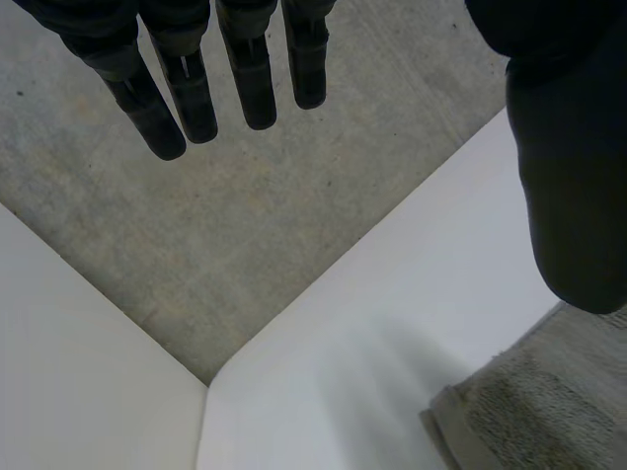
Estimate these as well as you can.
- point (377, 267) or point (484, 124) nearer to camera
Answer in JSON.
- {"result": "point (377, 267)"}
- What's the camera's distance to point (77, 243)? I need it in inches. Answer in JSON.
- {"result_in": 21.9}
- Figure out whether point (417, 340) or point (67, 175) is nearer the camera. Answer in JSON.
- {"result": "point (417, 340)"}
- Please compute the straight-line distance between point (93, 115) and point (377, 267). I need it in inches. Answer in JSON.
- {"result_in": 17.3}
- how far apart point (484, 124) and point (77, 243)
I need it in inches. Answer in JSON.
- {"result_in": 25.8}
